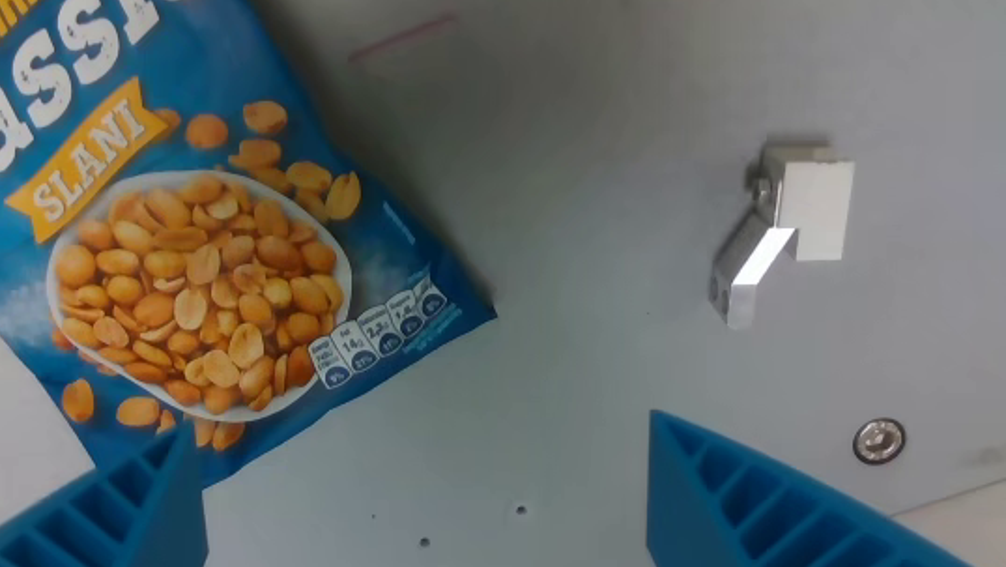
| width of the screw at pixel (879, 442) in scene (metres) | 0.018 |
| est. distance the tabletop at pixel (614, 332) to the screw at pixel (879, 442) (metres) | 0.103 |
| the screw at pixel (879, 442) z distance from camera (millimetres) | 390 |
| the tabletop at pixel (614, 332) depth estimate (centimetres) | 37.1 |
